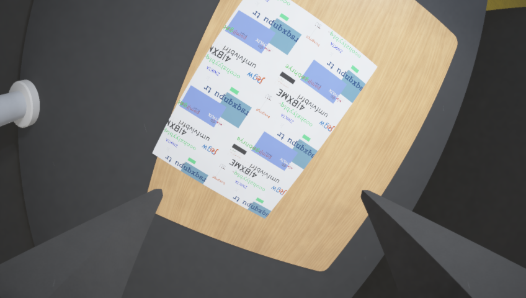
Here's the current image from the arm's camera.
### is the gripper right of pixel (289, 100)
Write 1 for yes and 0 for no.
0

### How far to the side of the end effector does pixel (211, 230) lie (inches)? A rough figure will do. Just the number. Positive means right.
-3

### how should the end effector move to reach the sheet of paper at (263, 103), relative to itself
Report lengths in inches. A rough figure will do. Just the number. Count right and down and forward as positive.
(0, 0, 9)

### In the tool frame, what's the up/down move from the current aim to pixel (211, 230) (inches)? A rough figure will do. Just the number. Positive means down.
8

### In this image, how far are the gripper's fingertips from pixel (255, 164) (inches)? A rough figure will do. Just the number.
10

